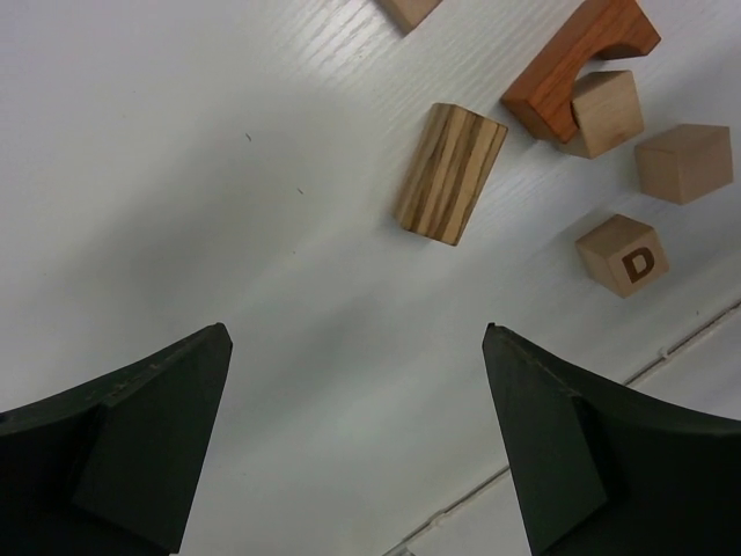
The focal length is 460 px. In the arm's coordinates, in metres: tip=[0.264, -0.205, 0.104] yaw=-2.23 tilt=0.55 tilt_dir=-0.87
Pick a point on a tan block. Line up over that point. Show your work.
Tan block: at (459, 147)
Spot straight below the gripper: (337, 253)
Gap right in the image: about 0.054 m
Gap up in the image: about 0.056 m
Image right, in the arm's axes = (cos(yaw), sin(yaw)) = (cos(-2.23), sin(-2.23)) = (-0.612, -0.790)
Image up, in the arm's axes = (-sin(yaw), cos(yaw)) = (0.790, -0.612)
Move = gap right * image right + gap up * image up = 0.054 * (-0.612, -0.790) + 0.056 * (0.790, -0.612) = (0.011, -0.077) m
New position = tip + move = (0.264, -0.205) + (0.011, -0.077) = (0.275, -0.282) m
Distance to move = sqrt(0.011^2 + (-0.077)^2) = 0.078 m
Lined up before moving (within 0.02 m)? 0.078 >= 0.02, so no
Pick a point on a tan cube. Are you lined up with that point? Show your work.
Tan cube: at (621, 251)
Spot straight below the gripper: (337, 253)
Gap right in the image: about 0.146 m
Gap up in the image: about 0.003 m
Image right, in the arm's axes = (cos(yaw), sin(yaw)) = (cos(-2.23), sin(-2.23)) = (-0.612, -0.790)
Image up, in the arm's axes = (-sin(yaw), cos(yaw)) = (0.790, -0.612)
Move = gap right * image right + gap up * image up = 0.146 * (-0.612, -0.790) + 0.003 * (0.790, -0.612) = (-0.087, -0.117) m
New position = tip + move = (0.264, -0.205) + (-0.087, -0.117) = (0.177, -0.322) m
Distance to move = sqrt((-0.087)^2 + (-0.117)^2) = 0.146 m
Lined up (within 0.02 m)? 0.146 >= 0.02, so no
